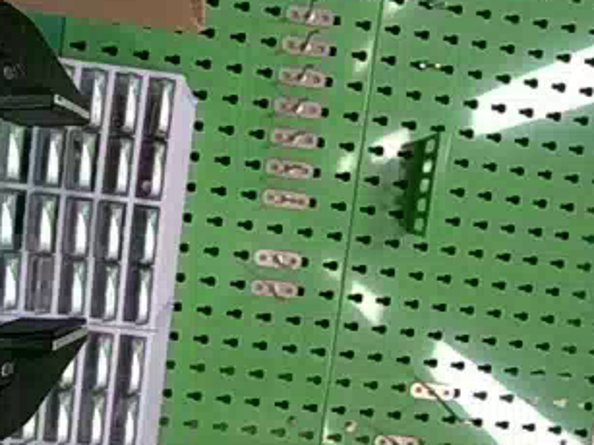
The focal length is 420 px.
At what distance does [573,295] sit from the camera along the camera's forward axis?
0.79 m

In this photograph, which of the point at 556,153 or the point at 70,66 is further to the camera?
the point at 556,153

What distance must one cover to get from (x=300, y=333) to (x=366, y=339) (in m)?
0.12

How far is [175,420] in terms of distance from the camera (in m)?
0.72

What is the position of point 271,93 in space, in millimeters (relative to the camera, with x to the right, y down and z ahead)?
(-44, -219, 708)

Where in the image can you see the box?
(128, 4)

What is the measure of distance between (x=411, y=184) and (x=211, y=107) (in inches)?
14.41

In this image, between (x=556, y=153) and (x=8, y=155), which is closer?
(x=8, y=155)

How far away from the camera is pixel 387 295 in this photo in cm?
74.9

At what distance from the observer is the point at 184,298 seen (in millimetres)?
708

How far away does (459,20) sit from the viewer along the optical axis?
2.430 ft

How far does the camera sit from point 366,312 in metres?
0.75

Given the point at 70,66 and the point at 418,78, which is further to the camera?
the point at 418,78

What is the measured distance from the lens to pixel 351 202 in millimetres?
733

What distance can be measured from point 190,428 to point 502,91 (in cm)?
81.0

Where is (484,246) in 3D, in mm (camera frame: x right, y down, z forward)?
(332, 43, 765)

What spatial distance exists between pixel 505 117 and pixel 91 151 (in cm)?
68.2

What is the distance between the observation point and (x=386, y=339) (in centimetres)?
75.4
